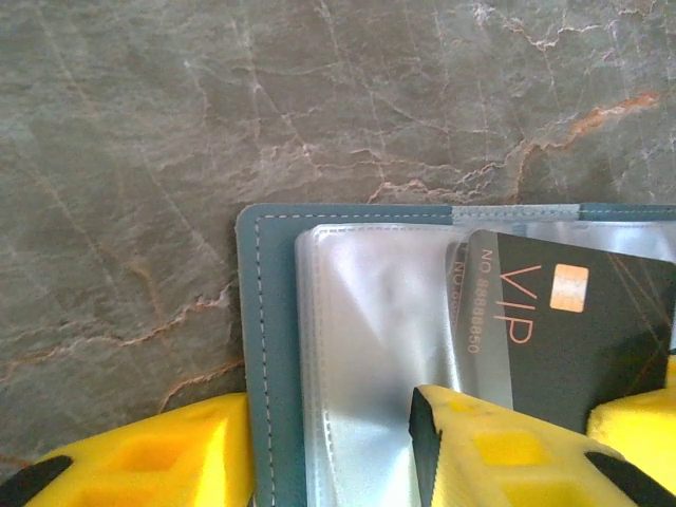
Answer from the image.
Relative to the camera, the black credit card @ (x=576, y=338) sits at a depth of 10.3 centimetres.
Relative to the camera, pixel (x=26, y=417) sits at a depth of 7.4 centimetres.
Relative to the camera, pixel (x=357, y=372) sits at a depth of 9.1 centimetres.
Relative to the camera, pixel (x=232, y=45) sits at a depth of 8.9 centimetres.
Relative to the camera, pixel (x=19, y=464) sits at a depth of 7.4 centimetres.
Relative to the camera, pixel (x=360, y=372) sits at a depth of 9.1 centimetres.
